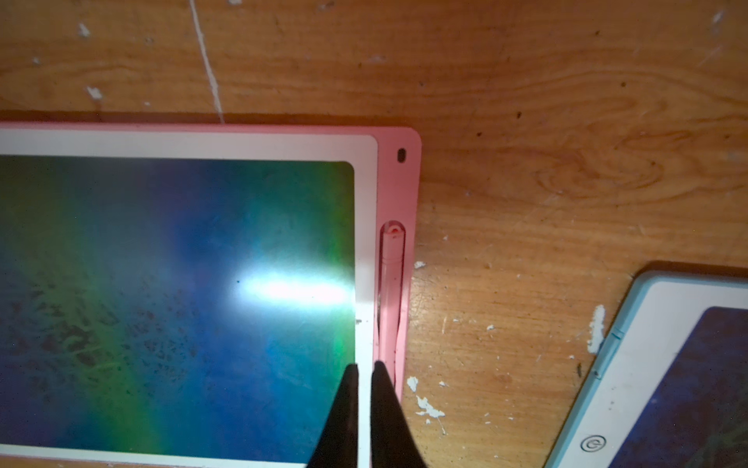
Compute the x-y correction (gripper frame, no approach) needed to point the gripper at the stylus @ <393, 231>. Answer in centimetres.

1.0 right / 3.8 up

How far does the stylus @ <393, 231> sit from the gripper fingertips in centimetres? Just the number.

5.3

